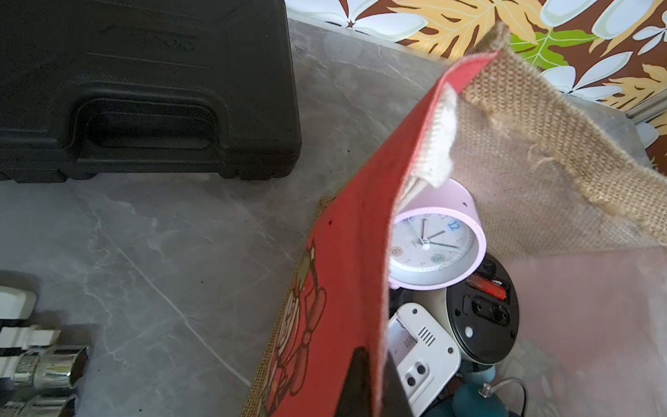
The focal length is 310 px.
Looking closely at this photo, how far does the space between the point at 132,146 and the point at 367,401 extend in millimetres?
276

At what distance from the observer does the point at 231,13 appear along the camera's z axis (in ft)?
0.984

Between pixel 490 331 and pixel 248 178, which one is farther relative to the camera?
pixel 248 178

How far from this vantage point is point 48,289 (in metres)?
0.257

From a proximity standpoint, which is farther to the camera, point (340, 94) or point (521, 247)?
point (340, 94)

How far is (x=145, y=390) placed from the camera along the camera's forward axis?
254 millimetres

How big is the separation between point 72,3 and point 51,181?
0.130 metres

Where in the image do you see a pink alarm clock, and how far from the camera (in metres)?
(436, 246), 0.226 metres

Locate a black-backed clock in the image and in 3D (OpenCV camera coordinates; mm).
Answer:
[484,311], at (119, 75, 231)

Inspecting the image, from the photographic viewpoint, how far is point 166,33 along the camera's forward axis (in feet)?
0.897

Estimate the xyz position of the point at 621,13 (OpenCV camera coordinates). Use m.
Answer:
(0.461, -0.291, 0.425)

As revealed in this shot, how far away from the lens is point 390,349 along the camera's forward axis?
0.219 meters

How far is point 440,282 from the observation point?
225 millimetres

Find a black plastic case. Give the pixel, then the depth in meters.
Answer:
[113, 63], 0.252 meters

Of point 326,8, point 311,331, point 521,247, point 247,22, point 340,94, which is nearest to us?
point 311,331

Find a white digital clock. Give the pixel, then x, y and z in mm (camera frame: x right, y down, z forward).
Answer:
(421, 350), at (62, 91, 210)

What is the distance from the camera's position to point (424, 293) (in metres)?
0.238

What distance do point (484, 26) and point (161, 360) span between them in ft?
1.860

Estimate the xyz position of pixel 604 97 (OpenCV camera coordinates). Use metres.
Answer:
(0.610, -0.233, 0.611)

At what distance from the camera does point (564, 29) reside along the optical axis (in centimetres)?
45.6

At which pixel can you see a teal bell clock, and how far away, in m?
[480, 411], 0.201 m

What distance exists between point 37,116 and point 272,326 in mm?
221
